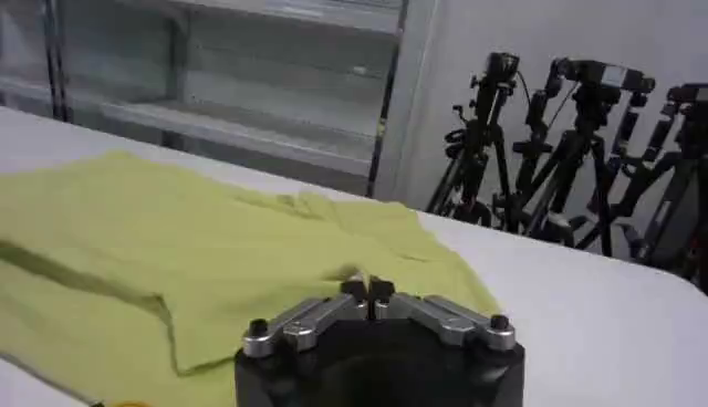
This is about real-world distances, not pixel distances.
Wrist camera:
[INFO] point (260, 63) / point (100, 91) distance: 53.0 centimeters
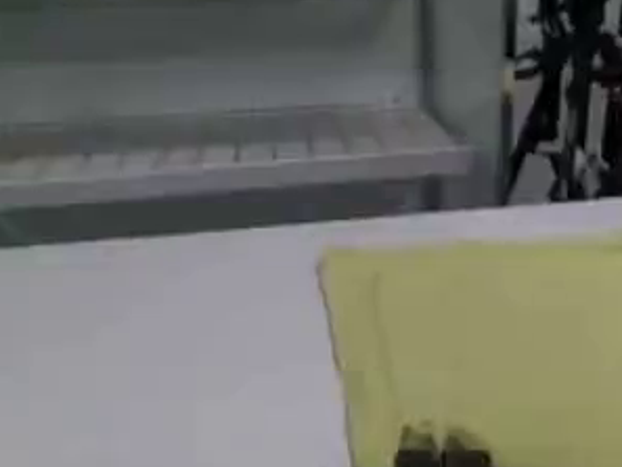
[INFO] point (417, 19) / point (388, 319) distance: 104.5 centimeters
